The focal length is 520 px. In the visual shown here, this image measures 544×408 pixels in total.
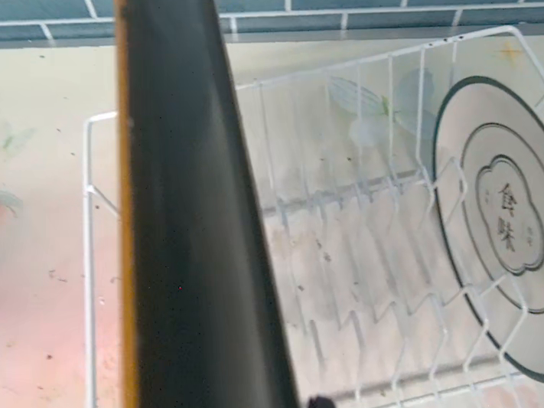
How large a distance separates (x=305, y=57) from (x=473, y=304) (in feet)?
0.898

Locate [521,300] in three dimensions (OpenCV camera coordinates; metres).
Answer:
(0.152, 0.053, 0.330)

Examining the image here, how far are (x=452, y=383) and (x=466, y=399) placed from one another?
0.012 m

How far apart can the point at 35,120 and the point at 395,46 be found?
14.95 inches

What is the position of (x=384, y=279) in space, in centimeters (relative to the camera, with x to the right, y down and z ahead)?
(8.9, 5.4, 42.7)

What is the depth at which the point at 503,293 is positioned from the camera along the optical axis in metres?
0.380

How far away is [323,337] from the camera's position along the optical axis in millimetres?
411

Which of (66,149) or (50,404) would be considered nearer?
(50,404)

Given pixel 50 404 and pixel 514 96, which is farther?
pixel 50 404

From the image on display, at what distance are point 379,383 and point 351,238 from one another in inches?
4.15

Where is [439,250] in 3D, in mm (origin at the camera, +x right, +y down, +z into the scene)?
(137, 33, 437)

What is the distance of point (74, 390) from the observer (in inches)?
15.88

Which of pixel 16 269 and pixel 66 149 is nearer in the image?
pixel 16 269

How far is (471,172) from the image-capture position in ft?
1.254

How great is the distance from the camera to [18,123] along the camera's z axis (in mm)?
514

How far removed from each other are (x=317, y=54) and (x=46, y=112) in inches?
11.31

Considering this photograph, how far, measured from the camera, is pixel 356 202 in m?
0.458

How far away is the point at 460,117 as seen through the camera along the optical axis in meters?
0.369

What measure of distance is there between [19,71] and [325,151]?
342mm

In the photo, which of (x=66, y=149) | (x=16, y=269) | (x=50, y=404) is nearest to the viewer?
(x=50, y=404)

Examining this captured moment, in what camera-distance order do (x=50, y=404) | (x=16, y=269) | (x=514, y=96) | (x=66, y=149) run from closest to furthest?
(x=514, y=96) < (x=50, y=404) < (x=16, y=269) < (x=66, y=149)

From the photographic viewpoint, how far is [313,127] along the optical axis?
0.496 meters

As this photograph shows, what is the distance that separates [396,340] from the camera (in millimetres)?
407
